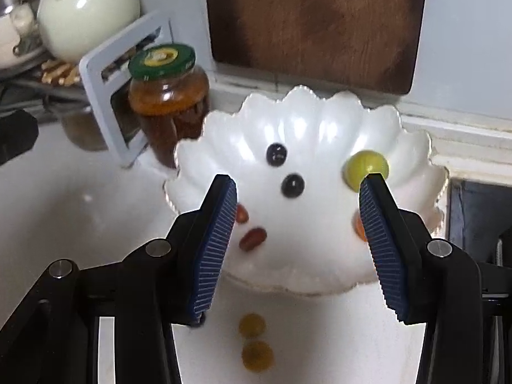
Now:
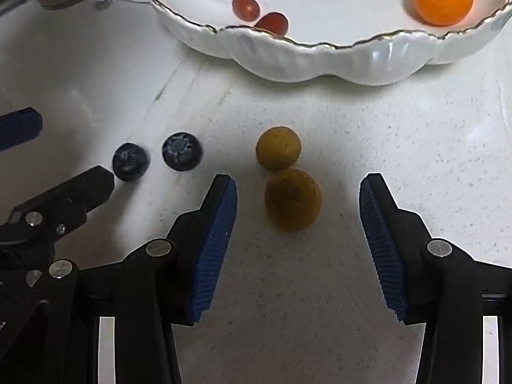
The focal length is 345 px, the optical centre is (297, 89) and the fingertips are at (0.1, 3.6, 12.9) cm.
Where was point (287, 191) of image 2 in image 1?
[254, 354]
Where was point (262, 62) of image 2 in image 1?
[244, 274]
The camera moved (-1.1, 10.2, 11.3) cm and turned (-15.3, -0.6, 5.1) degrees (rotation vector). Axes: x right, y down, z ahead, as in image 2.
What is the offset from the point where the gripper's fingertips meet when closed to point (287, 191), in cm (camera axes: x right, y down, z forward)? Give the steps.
In image 1: (254, 354)
Lens distortion: too large to triangulate
Estimated depth ≈ 14.5 cm
Right of the camera = (x − centre x) × depth ÷ focal length = (287 − 297) × 14.5 ÷ 345 = -0.4 cm
Down from the camera = (y − centre y) × depth ÷ focal length = (191 − 89) × 14.5 ÷ 345 = 4.3 cm
Offset = (right, down, depth) − fingertips = (-0.4, 4.3, 14.5) − (0.1, 3.6, 12.9) = (-0.5, 0.7, 1.6) cm
Between the fingers? maybe
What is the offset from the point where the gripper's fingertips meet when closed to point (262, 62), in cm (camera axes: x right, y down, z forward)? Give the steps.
In image 1: (244, 274)
Lens distortion: too large to triangulate
Estimated depth ≈ 16.4 cm
Right of the camera = (x − centre x) × depth ÷ focal length = (262 − 297) × 16.4 ÷ 345 = -1.7 cm
Down from the camera = (y − centre y) × depth ÷ focal length = (62 − 89) × 16.4 ÷ 345 = -1.3 cm
Offset = (right, down, depth) − fingertips = (-1.7, -1.3, 16.4) − (0.1, 3.6, 12.9) = (-1.8, -4.9, 3.5) cm
Between the fingers? no
